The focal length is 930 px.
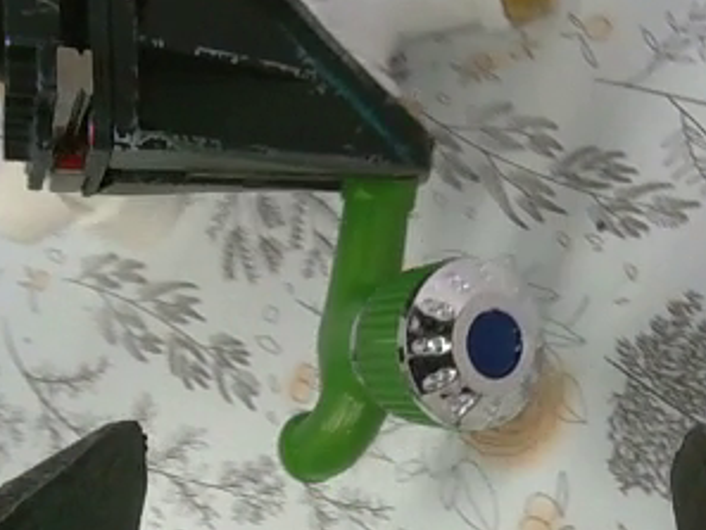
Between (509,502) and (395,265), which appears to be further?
(509,502)

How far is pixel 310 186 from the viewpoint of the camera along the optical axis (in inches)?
10.00

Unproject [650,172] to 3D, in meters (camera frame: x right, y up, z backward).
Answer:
(0.094, 0.029, -0.290)

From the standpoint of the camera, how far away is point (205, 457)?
339mm

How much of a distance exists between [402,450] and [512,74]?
133 millimetres

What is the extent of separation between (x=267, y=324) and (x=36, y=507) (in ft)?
0.761

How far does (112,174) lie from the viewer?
235 mm

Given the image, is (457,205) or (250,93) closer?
(250,93)

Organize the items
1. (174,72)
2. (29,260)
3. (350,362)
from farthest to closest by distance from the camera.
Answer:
(29,260) > (350,362) > (174,72)

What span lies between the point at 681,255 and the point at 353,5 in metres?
0.143

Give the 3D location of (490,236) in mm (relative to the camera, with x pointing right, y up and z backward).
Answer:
(46, 9, -310)

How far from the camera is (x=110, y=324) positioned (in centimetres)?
37.7

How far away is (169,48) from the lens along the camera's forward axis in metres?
0.217

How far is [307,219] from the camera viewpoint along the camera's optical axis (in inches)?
13.61

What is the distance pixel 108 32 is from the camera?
8.03 inches

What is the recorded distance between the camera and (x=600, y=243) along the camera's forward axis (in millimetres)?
291

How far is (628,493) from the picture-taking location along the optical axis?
0.266 meters

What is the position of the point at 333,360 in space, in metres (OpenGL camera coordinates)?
(-0.005, -0.026, -0.252)

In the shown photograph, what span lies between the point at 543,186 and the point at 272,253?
0.104m

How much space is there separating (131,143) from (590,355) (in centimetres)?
15.3

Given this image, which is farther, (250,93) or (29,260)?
(29,260)

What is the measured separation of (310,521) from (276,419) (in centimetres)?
3.8

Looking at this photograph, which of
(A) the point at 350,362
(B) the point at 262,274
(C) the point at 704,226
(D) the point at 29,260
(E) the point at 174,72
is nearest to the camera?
(E) the point at 174,72
